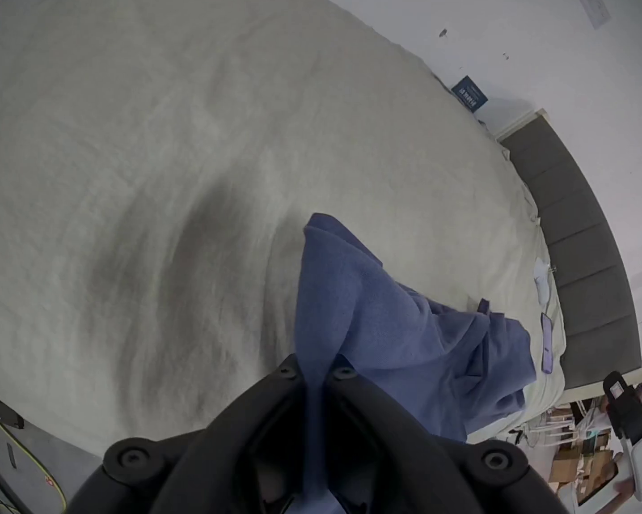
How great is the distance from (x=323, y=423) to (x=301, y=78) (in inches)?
13.36

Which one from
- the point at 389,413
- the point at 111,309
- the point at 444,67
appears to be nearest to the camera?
the point at 389,413

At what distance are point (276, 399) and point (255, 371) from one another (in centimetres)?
8.1

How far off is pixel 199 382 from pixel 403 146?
0.37m

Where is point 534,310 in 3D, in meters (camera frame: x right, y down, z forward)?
(0.531, 0.139, 0.480)

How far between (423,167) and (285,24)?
0.34 m

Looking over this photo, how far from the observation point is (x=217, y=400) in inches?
5.08

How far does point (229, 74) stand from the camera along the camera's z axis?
0.20 meters

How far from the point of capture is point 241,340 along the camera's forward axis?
0.15 meters

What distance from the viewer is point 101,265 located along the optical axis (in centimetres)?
11.3

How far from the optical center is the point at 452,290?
0.29 meters

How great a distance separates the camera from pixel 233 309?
0.15m

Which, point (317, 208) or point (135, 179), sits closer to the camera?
point (135, 179)

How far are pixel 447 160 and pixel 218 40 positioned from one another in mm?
421

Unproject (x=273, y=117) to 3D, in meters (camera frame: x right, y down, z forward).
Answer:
(-0.045, -0.134, 0.218)

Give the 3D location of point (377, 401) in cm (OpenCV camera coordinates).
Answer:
(1.9, 4.7, 7.4)

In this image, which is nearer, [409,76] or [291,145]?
[291,145]

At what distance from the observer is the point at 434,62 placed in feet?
2.62

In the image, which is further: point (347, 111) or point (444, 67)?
point (444, 67)

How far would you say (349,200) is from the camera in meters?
0.24

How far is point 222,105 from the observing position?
190 millimetres

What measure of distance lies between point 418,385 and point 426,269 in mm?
131

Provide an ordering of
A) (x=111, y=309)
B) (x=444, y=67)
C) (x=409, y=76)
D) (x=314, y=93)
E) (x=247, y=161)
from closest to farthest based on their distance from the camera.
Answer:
(x=111, y=309), (x=247, y=161), (x=314, y=93), (x=409, y=76), (x=444, y=67)
